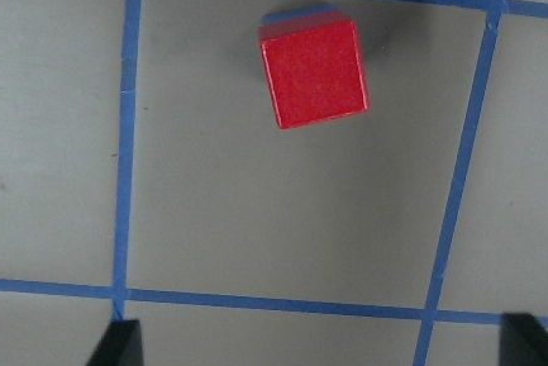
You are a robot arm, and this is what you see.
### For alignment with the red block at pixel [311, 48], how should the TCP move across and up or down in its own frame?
The alignment correction needed for the red block at pixel [311, 48] in the gripper's own frame is 7 mm to the right and 77 mm up.

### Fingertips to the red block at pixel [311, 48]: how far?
Around 166 mm to the red block at pixel [311, 48].

